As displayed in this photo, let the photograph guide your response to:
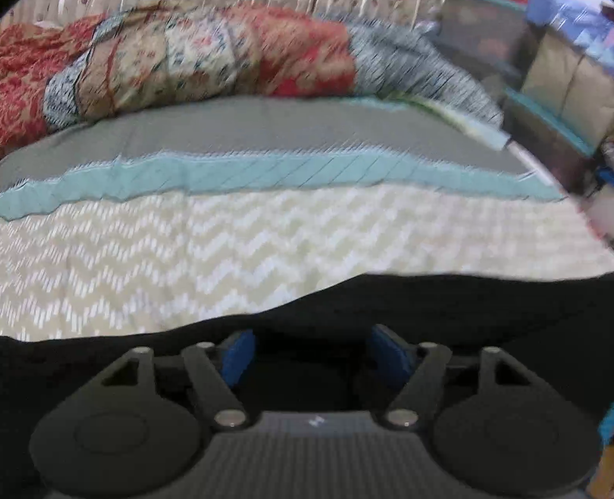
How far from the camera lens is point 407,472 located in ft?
0.130

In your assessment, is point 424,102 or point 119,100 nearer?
point 119,100

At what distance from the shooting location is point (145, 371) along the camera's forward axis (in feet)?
0.248

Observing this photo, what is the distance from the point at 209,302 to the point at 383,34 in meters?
0.762

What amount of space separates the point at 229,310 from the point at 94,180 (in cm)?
26.3

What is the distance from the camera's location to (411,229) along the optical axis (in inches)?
11.82

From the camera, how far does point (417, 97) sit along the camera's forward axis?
2.043 feet

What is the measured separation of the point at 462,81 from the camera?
63.4cm

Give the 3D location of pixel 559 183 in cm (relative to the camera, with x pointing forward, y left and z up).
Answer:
(57.2, -70.1, 19.8)

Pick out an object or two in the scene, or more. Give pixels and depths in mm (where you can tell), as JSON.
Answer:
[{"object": "rumpled patchwork quilt", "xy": [191, 53], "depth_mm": 404}, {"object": "teal band", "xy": [270, 173]}, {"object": "bed", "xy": [270, 236], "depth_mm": 268}, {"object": "grey band", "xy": [270, 129]}, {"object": "black pants", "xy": [485, 303]}]

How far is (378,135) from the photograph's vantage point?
462 mm

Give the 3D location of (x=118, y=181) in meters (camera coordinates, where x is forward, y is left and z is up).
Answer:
(0.292, 0.227, 0.084)

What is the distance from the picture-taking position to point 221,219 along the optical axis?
0.276m

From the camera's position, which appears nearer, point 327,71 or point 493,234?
point 493,234

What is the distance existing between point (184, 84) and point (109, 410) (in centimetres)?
53.0

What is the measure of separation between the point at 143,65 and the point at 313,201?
404 millimetres

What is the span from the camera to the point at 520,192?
437 mm

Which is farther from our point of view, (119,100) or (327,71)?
(327,71)
